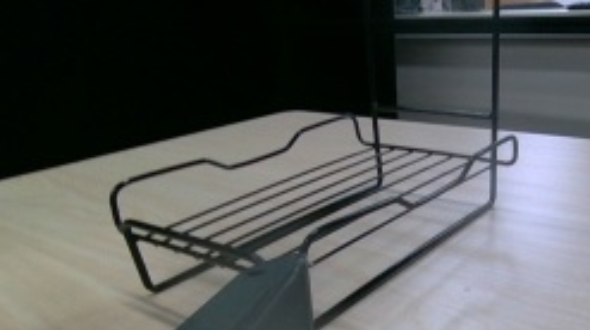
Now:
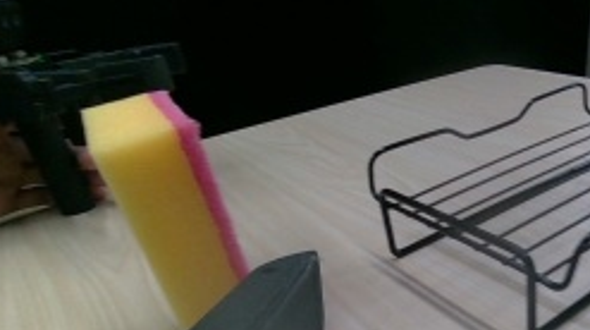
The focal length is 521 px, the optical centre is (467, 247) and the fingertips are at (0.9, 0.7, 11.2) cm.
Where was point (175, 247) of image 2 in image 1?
out of view
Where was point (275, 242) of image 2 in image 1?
[4, 297]
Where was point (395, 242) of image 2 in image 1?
[150, 278]
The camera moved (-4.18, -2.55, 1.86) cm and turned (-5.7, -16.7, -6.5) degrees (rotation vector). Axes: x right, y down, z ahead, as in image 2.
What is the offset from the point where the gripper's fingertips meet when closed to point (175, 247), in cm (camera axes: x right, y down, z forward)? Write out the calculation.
Same point in image 1: out of view, so can't triangulate
Estimated depth ≈ 17.9 cm
Right of the camera = (x − centre x) × depth ÷ focal length = (175 − 467) × 17.9 ÷ 521 = -10.0 cm
Down from the camera = (y − centre y) × depth ÷ focal length = (247 − 247) × 17.9 ÷ 521 = 0.0 cm
From the fingertips = (right, down, depth) − fingertips = (-10.0, 0.0, 17.9) − (0.9, 0.7, 11.2) = (-10.9, -0.7, 6.7) cm
Is that point where the fingertips would close? no
